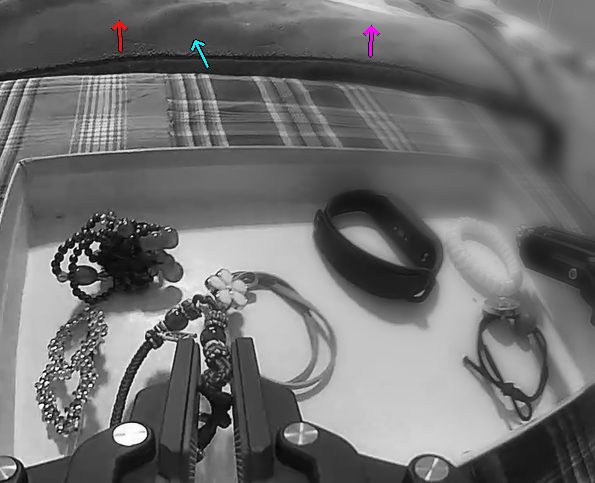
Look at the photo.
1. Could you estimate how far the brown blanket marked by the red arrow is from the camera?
Estimated at 51.7 centimetres.
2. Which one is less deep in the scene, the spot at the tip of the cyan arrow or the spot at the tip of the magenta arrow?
The spot at the tip of the cyan arrow is closer.
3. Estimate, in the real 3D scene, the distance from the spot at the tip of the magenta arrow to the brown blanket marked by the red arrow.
~46.1 centimetres
